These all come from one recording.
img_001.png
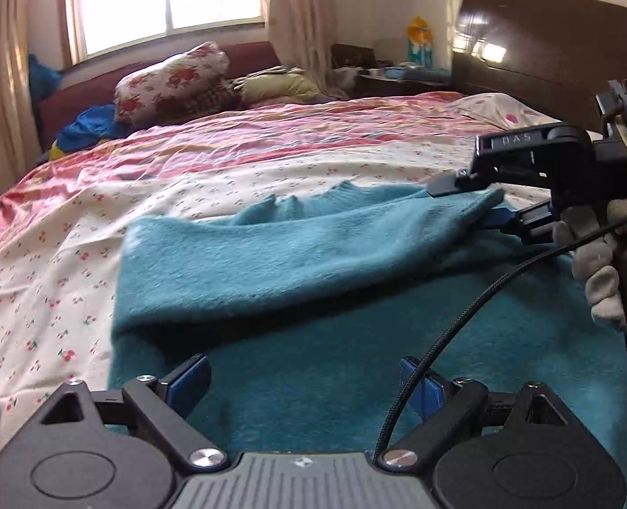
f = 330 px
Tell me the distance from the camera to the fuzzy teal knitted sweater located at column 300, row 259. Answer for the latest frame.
25 centimeters
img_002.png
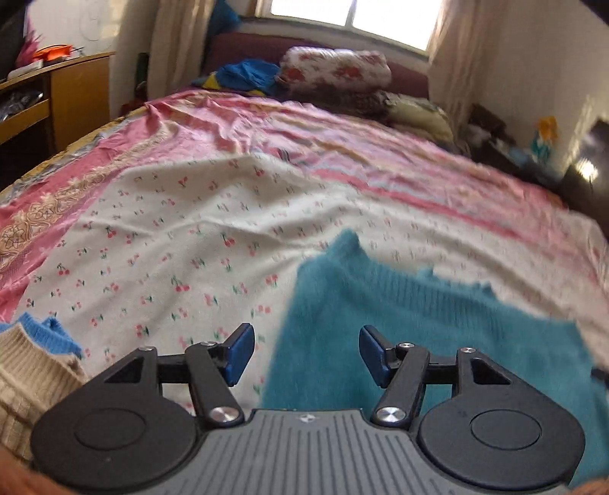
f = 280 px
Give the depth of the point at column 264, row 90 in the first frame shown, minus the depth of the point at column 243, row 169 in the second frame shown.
110 centimeters
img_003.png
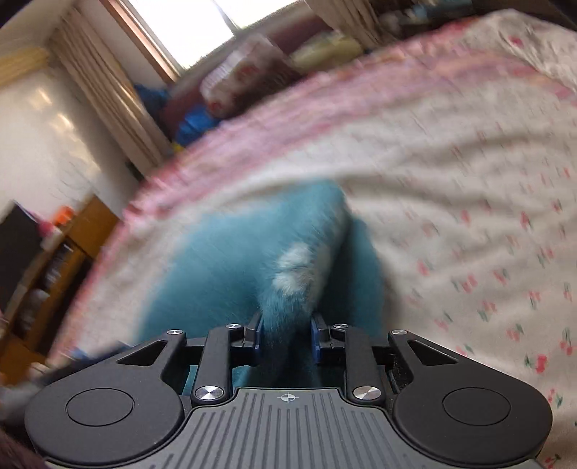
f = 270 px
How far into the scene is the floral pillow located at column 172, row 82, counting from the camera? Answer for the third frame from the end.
130 centimeters
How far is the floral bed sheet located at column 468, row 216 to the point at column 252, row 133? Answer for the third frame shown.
68 centimeters
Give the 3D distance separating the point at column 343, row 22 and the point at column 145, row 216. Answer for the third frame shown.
171 centimeters
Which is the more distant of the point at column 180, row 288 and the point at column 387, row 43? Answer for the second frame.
the point at column 387, row 43
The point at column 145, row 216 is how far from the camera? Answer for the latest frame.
81 centimeters
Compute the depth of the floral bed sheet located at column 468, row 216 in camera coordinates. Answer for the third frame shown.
21 centimeters
